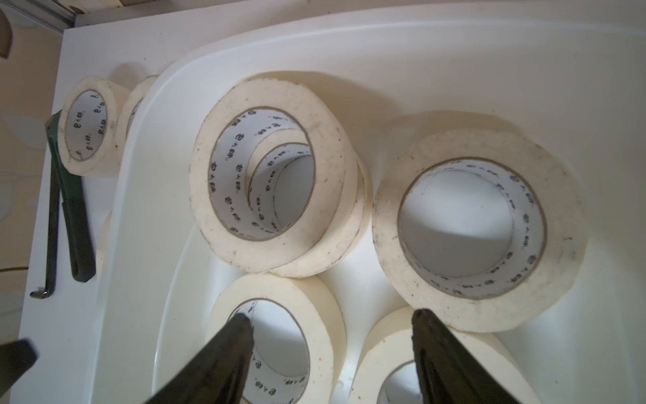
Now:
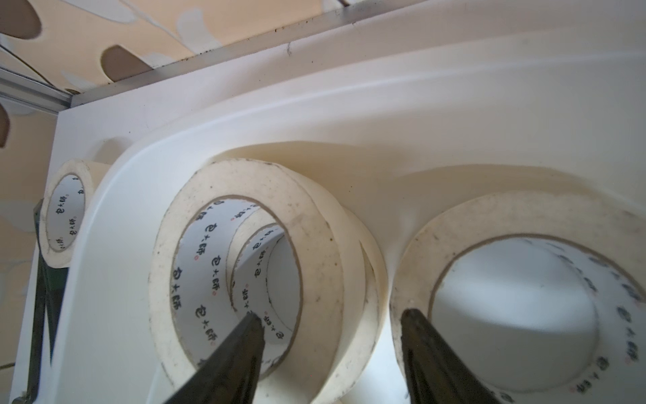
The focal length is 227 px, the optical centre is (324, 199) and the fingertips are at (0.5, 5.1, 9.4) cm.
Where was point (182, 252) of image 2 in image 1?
[218, 150]
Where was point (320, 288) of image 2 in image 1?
[328, 172]
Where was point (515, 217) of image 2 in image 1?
[468, 145]
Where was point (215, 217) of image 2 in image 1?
[244, 127]
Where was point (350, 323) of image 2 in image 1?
[346, 203]
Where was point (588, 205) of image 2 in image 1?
[515, 139]
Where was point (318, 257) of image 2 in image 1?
[328, 152]
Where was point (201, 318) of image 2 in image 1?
[228, 205]
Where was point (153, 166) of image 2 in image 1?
[193, 81]
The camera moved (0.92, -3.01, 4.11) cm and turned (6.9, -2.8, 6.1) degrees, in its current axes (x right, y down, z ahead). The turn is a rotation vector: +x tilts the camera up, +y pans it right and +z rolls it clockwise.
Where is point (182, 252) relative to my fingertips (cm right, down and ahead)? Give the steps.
In image 1: (218, 150)
Lens distortion: small, but non-square pixels can throw off triangulation
Estimated depth ~ 12.0 cm
Right of the camera ~ -7.6 cm
Down from the camera ~ 2.6 cm
From the fingertips = (right, down, depth) - fingertips = (-7.6, 2.6, 12.0) - (0.5, 5.1, 9.4) = (-8.1, -2.5, 2.6) cm
Would the fingertips close on that exact spot? no
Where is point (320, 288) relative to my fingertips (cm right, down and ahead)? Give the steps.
In image 1: (328, 172)
Lens distortion: small, but non-square pixels can throw off triangulation
Estimated depth ~ 8.8 cm
Right of the camera ~ -0.2 cm
Down from the camera ~ 3.2 cm
From the fingertips = (right, down, depth) - fingertips = (-0.2, 3.2, 8.8) - (0.5, 5.1, 9.4) = (-0.7, -1.9, -0.6) cm
Would the fingertips close on that exact spot? no
